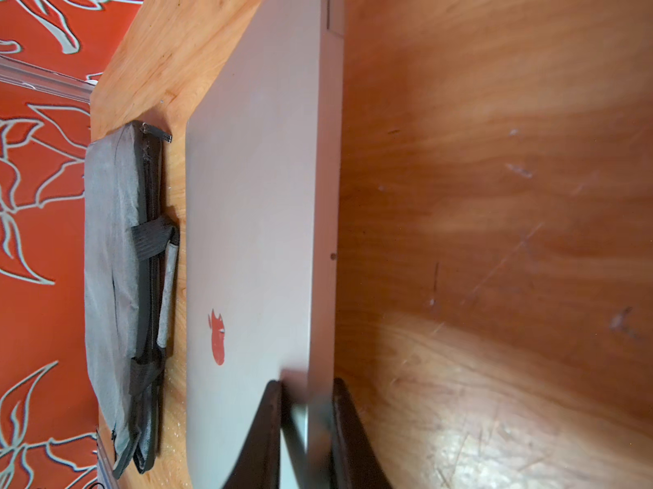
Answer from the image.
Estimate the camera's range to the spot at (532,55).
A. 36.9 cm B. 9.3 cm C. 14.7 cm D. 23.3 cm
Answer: B
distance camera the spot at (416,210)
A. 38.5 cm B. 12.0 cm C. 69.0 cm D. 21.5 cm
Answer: B
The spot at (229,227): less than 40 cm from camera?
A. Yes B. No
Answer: A
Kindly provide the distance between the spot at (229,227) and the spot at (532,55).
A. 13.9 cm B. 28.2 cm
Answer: A
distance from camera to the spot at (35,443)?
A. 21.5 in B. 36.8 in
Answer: A
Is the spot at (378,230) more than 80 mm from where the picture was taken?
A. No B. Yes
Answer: B
